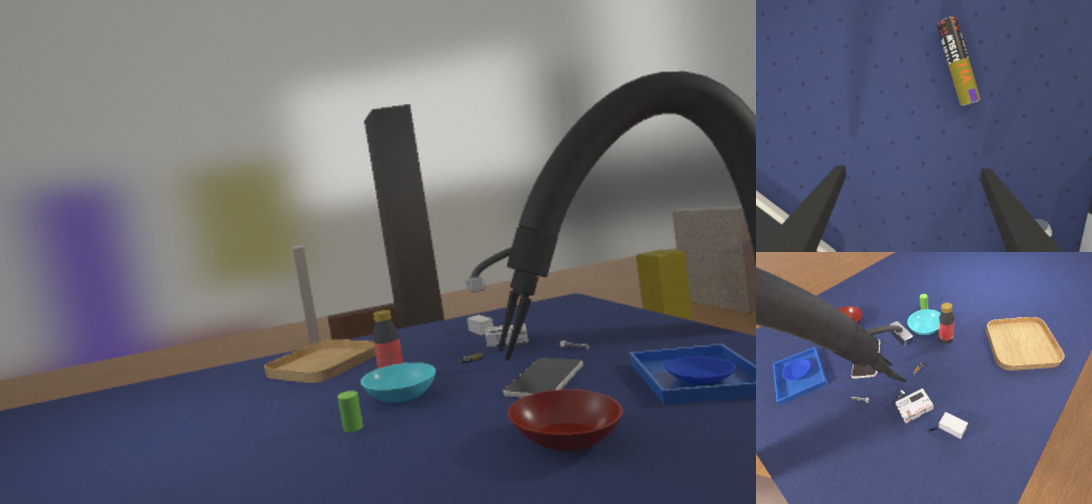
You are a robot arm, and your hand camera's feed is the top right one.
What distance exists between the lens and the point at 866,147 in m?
0.133

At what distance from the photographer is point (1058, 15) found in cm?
12.7

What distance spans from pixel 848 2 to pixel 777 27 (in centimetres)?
4.4

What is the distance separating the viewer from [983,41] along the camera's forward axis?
0.128m

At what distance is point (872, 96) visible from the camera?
131 mm

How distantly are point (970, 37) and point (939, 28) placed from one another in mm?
18

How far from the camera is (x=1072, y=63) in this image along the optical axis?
0.128 m

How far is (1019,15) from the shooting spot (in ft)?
0.418

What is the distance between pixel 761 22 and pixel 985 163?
14.9 centimetres

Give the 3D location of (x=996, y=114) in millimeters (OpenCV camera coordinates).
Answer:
(39, -6, 130)

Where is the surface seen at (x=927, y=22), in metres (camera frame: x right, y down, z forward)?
(0.002, -0.056, 0.129)

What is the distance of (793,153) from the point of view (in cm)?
13.4

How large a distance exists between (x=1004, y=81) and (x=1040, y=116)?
26mm

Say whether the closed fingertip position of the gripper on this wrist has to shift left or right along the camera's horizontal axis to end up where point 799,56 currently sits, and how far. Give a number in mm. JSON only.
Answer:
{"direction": "left", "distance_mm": 65}

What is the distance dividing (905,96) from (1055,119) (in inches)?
3.17

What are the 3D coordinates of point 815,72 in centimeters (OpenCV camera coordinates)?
(-6.2, -3.0, 13.1)

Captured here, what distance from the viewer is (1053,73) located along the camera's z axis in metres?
0.128

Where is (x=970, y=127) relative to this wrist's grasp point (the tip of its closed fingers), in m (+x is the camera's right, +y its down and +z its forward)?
(0.031, -0.023, 0.007)

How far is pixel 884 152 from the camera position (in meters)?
0.132

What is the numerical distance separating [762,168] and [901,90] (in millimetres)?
94
